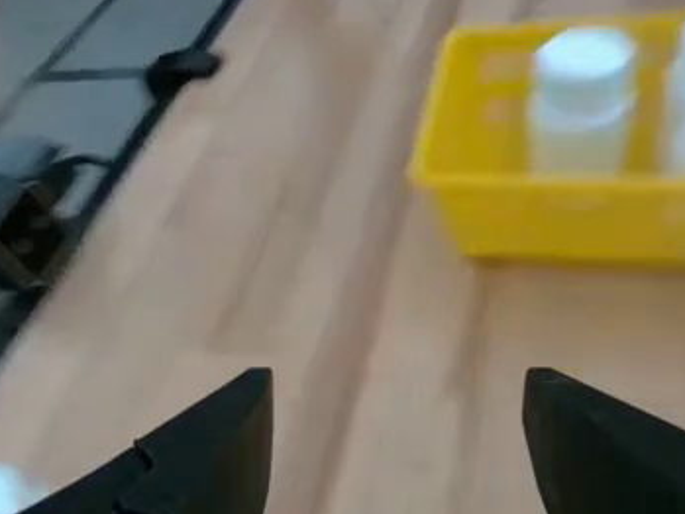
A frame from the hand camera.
<question>If the round white cap at <581, 63> were knocked straight sideways toward the closer of the photo's left and right edges, which edge would it head for, right or left?
[A] right [B] left</question>
<answer>A</answer>
<question>To centre the yellow basket at <638, 214> by trimming the frame, which side should I trim, left or right?
[A] left [B] right</question>
<answer>A</answer>
